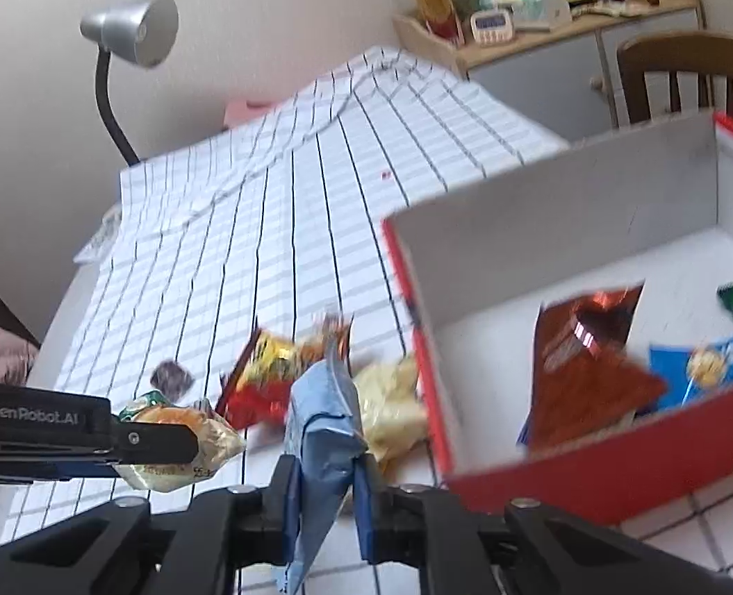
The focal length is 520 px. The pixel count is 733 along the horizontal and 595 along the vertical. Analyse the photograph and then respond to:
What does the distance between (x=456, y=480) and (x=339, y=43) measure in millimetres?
1114

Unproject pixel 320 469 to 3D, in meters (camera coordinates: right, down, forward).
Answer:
(-0.011, 0.044, 0.126)

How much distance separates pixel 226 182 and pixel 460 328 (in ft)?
1.96

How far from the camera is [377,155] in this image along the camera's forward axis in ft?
2.38

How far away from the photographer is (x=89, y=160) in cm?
110.5

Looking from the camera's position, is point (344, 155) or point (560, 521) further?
point (344, 155)

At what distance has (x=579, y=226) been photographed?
1.220 feet

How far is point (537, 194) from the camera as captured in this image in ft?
1.17

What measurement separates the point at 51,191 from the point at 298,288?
37.83 inches

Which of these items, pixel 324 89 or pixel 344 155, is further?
pixel 324 89

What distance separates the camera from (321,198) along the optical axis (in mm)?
686

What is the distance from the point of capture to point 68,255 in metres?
1.22

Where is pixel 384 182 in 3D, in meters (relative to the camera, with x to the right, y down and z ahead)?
(0.024, -0.147, 0.651)

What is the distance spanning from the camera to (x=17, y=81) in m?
0.95

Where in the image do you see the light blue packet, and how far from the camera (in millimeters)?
(325, 428), 127 millimeters

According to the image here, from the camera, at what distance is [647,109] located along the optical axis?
799 mm

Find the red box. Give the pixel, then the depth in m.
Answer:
(649, 463), 0.198 m

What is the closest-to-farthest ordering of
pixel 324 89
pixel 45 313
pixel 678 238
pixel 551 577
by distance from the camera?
pixel 551 577 → pixel 678 238 → pixel 324 89 → pixel 45 313

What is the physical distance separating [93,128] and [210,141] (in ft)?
1.12
